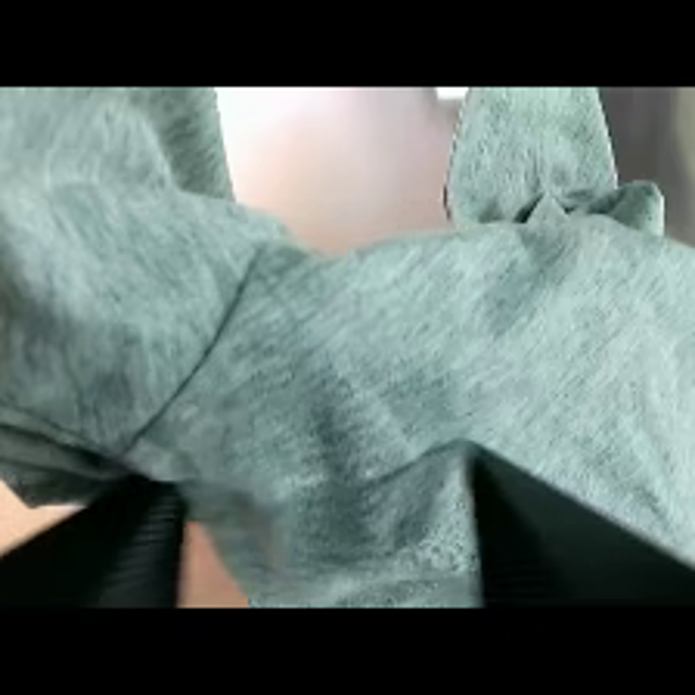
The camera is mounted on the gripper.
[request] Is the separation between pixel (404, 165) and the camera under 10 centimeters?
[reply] No
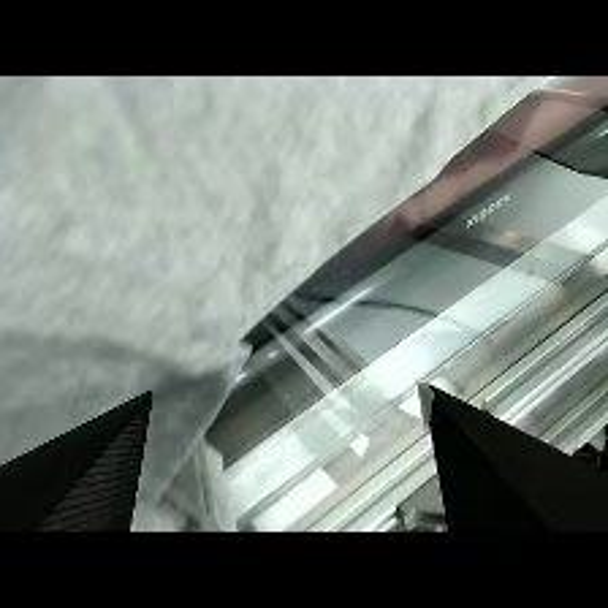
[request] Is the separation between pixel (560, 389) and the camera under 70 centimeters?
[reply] Yes
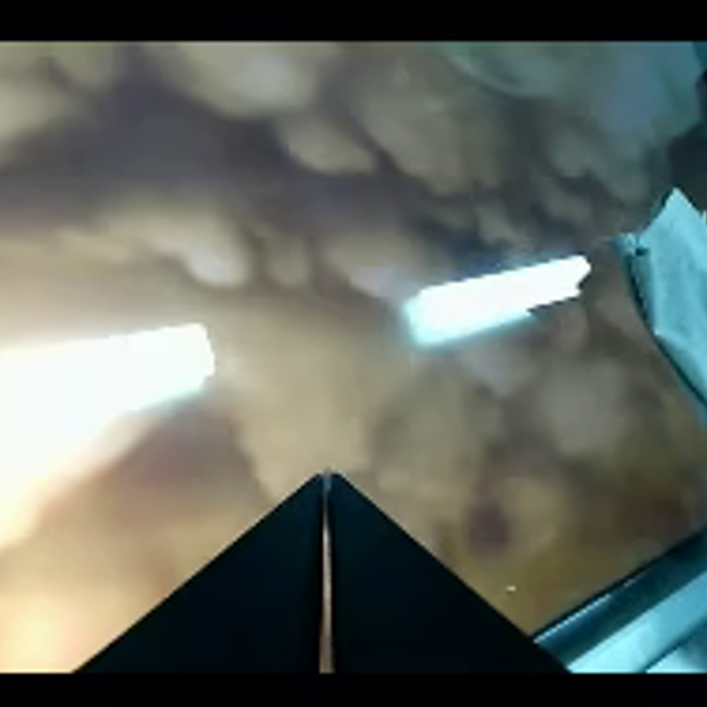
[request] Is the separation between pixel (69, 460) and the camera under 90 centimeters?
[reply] Yes
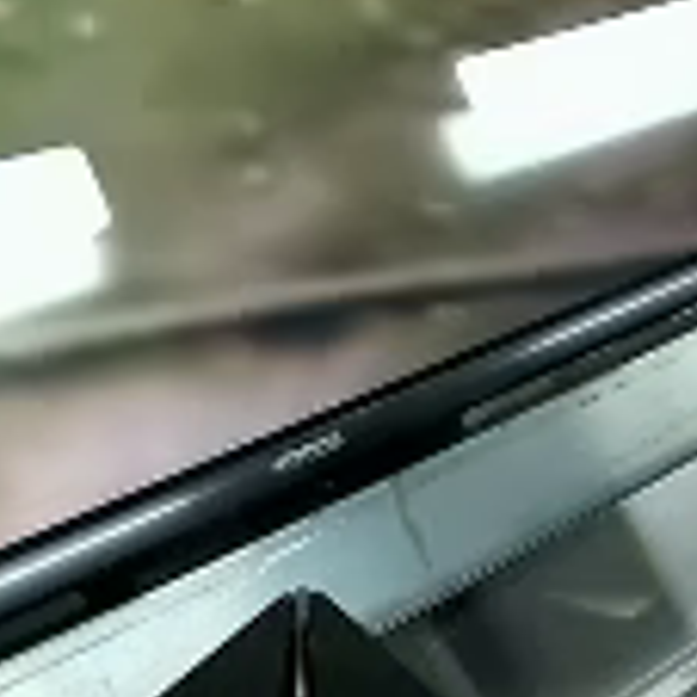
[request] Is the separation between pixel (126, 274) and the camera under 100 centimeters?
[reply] Yes
